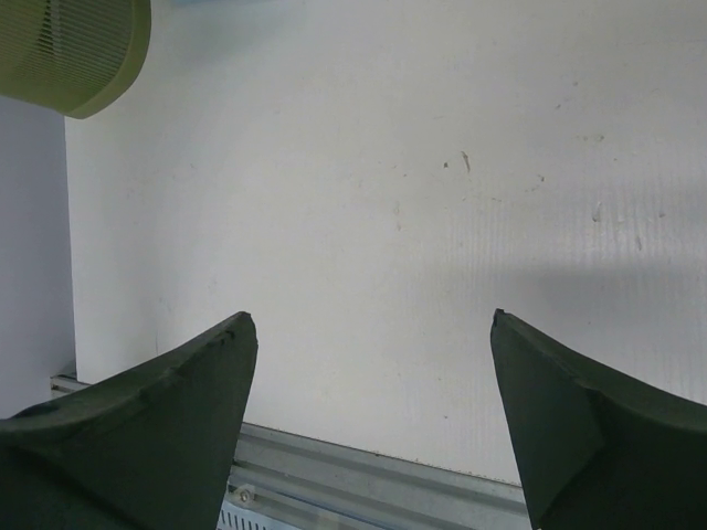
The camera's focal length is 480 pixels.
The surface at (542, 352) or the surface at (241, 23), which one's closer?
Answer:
The surface at (542, 352).
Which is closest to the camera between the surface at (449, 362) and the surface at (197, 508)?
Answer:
The surface at (197, 508).
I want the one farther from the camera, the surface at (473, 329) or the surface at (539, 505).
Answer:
The surface at (473, 329).
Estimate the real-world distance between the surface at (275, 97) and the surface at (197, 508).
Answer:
16.3 inches.
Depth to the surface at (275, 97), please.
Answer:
17.9 inches.
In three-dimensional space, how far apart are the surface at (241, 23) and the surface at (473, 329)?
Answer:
14.9 inches.
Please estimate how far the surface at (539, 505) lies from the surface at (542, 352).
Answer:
1.4 inches.
